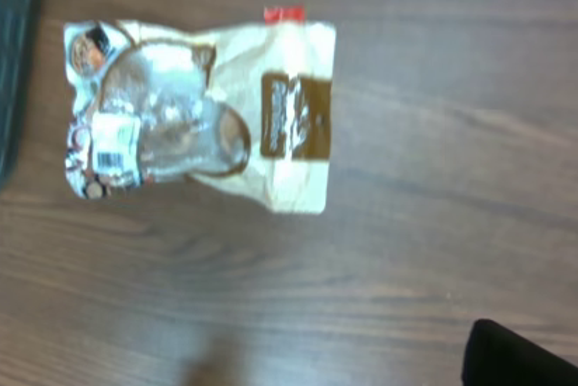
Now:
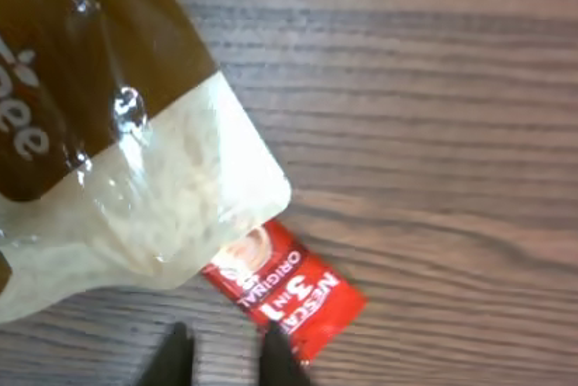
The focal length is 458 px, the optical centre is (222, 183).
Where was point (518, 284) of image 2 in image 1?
[469, 137]
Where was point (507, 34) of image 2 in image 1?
[452, 26]
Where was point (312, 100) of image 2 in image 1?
[369, 49]
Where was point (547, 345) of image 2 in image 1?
[490, 173]
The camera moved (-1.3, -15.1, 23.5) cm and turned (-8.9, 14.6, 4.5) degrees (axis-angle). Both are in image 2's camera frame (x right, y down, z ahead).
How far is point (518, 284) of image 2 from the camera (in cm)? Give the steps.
Same point in image 1: (469, 137)
Lens distortion: small
With the camera's turn undone = (469, 137) rotated by (8.9, -14.6, -4.5) degrees = (332, 57)
Disparity in y = 57 - 284 = -227 px
Pixels from centre = 57 - 183 = -126 px
Depth = (focal length * move down - pixels from centre * move ahead) / disparity = (458 * (-15.1) - (-126) * 23.5) / (-227) = (-6915.8 - (-2961)) / (-227) = -3954.8 / (-227) = 17.4 cm
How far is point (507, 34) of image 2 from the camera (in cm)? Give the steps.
Same point in image 1: (452, 26)
Lens distortion: small
With the camera's turn undone = (452, 26) rotated by (8.9, -14.6, -4.5) degrees = (315, -54)
Disparity in x = 315 - 507 = -192 px
Pixels from centre = 315 - 222 = 93 px
Depth = (focal length * move right - pixels from centre * move ahead) / disparity = (458 * (-1.3) - 93 * 23.5) / (-192) = (-595.4 - 2185.5) / (-192) = -2780.9 / (-192) = 14.5 cm
